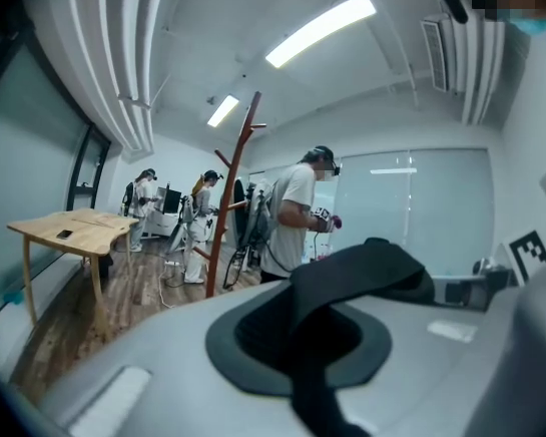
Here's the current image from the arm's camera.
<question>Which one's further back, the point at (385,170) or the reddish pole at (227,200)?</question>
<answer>The point at (385,170)</answer>
